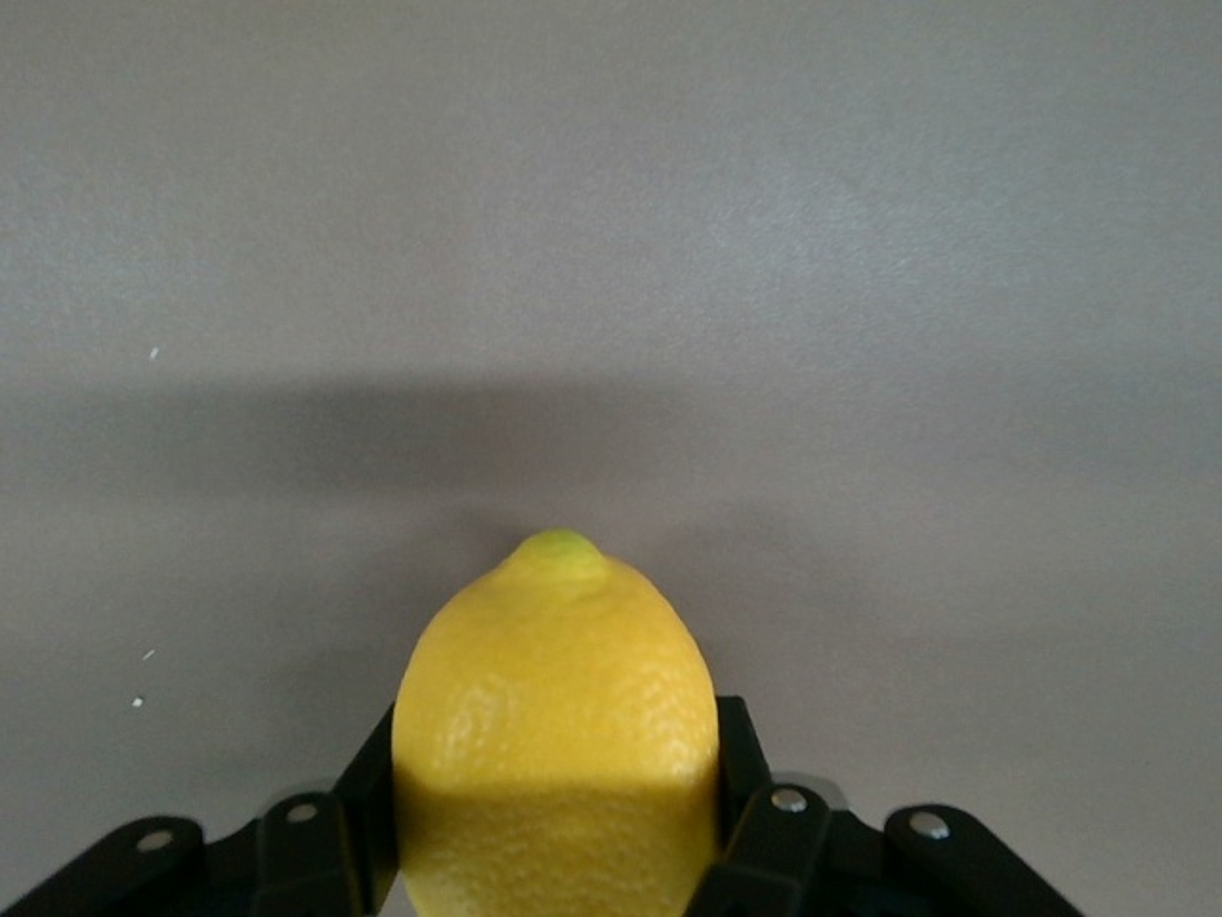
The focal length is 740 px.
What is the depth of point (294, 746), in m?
0.210
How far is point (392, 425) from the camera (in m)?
0.195
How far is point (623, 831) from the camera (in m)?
0.120
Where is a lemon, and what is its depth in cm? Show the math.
Position in the image: (554, 746)
Endpoints: (394, 723), (716, 723)
Size in pixels = 716 − 394 = 322 px
True size ≈ 5.8 cm
Depth = focal length × true size / size in pixels = 740 × 5.8 / 322 = 13.3 cm
